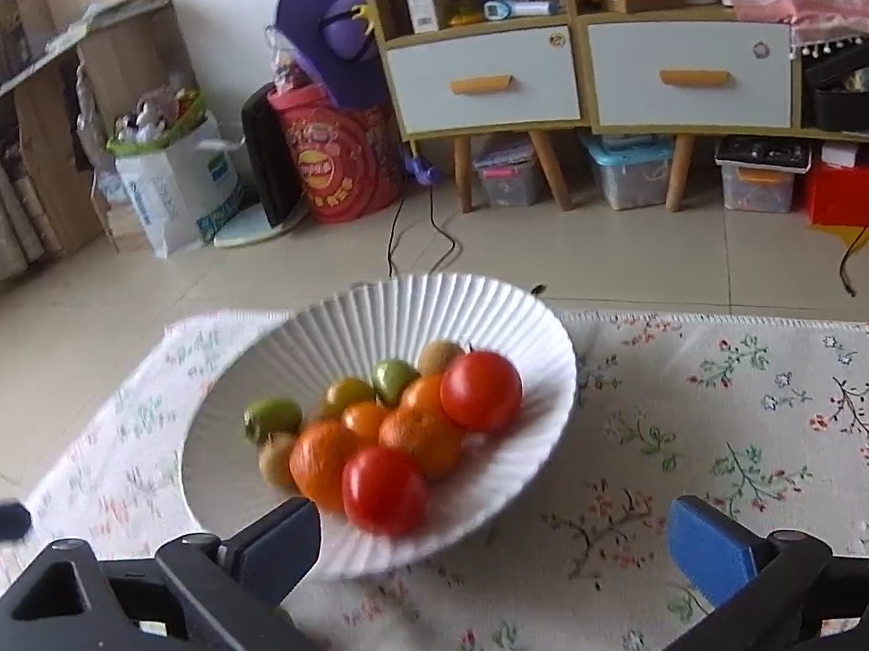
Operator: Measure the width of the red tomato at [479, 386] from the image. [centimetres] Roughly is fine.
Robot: 4 cm
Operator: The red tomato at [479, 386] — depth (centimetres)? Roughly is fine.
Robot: 26 cm
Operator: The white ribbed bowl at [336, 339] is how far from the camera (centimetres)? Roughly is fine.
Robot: 35 cm
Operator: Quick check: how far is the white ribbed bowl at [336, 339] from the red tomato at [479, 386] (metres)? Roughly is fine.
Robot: 0.13 m
